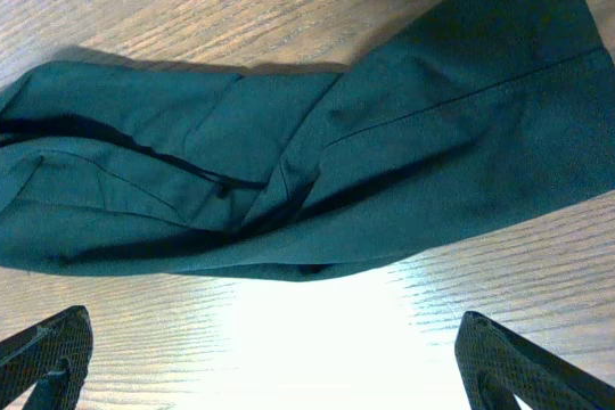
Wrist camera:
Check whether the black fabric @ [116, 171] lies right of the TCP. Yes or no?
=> no
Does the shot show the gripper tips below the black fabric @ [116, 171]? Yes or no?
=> yes
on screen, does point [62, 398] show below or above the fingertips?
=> below
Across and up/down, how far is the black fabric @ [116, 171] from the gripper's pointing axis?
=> left: 12.3 centimeters, down: 2.4 centimeters
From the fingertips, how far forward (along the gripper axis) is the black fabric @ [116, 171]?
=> approximately 19.6 centimeters
